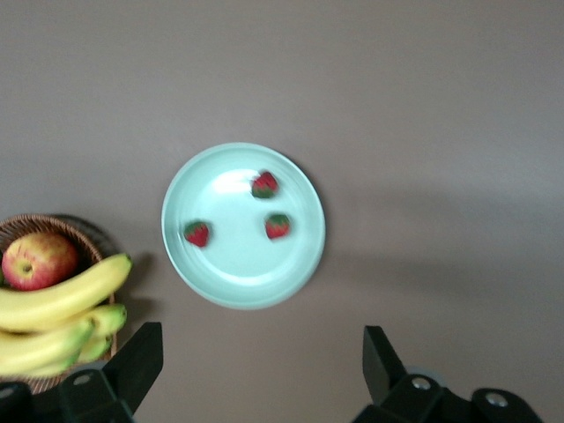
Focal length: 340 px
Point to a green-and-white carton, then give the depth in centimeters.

can't see any green-and-white carton

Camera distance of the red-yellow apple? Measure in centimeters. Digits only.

39.4

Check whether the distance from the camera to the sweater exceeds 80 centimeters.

can't see any sweater

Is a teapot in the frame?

no

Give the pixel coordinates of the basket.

35,224

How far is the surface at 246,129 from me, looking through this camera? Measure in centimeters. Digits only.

41.9

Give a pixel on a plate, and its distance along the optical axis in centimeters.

239,255, 43.4 centimeters

